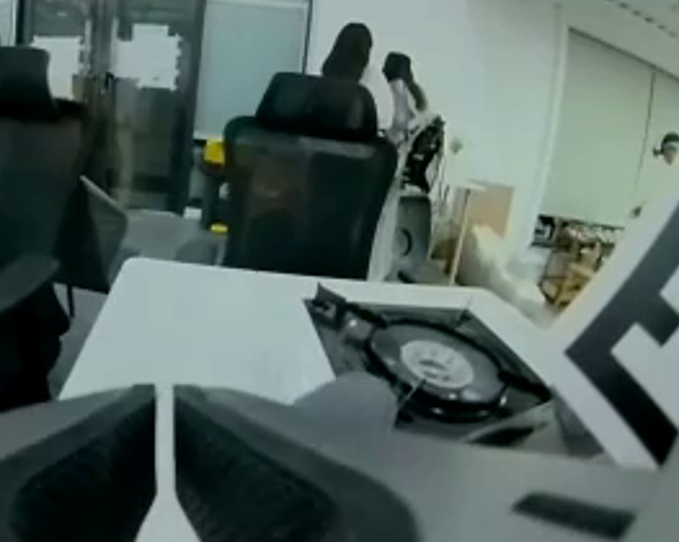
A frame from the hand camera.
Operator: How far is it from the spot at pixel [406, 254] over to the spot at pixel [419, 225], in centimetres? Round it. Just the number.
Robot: 18
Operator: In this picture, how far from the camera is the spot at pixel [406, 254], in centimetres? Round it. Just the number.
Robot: 248
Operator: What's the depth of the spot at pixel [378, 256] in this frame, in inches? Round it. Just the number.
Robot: 98
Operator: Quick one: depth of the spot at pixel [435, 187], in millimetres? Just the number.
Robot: 2506
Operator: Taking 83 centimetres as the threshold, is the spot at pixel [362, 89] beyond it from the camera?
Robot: yes
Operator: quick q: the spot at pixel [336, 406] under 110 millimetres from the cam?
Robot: no
